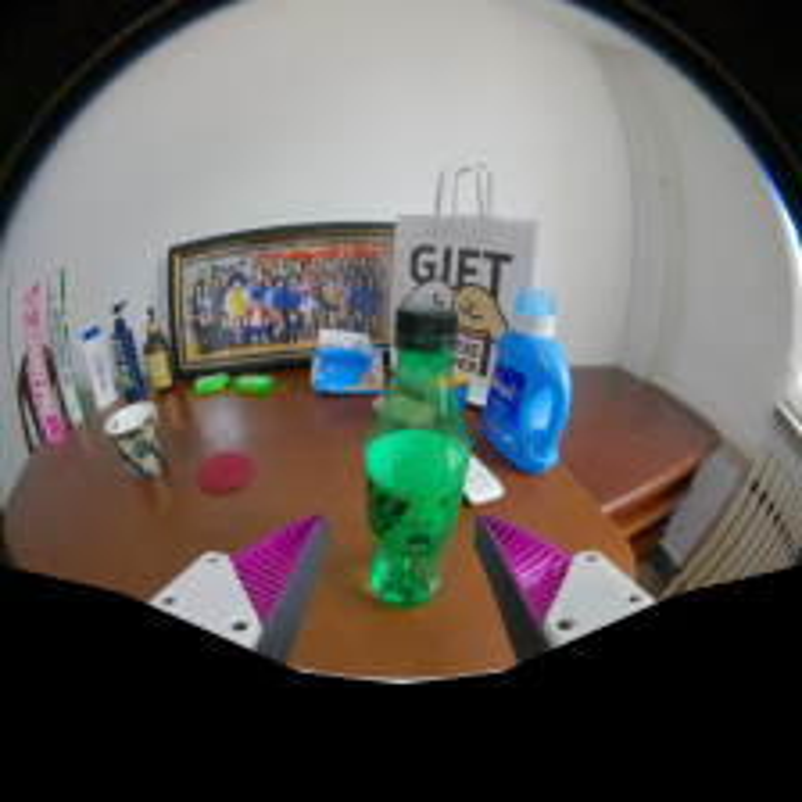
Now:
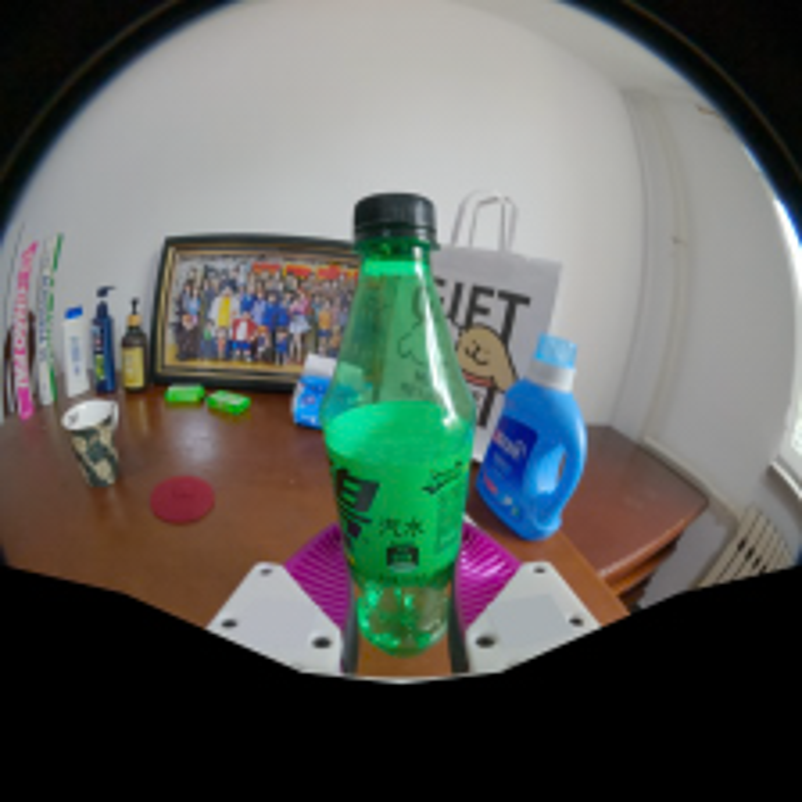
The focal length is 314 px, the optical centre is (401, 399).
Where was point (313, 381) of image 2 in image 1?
[328, 353]
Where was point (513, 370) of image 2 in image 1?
[504, 320]
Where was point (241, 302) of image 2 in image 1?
[251, 292]
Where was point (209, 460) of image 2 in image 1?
[243, 436]
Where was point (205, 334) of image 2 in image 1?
[223, 327]
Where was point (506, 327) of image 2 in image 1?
[494, 283]
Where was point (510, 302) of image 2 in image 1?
[494, 261]
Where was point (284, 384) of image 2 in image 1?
[302, 359]
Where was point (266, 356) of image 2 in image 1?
[282, 336]
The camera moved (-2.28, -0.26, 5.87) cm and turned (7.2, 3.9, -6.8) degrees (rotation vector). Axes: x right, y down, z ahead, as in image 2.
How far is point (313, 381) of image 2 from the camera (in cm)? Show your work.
Same point in image 1: (328, 353)
Lens distortion: small
Corrected for the turn = (328, 353) rotated by (-7.2, -3.9, 6.8) degrees = (310, 383)
Shift in x = 310 − 313 = -3 px, too small to triangulate
Depth by eye ≈ 53.4 cm
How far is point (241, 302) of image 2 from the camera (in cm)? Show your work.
Same point in image 1: (251, 292)
Lens distortion: too large to triangulate
Depth by eye ≈ 61.1 cm
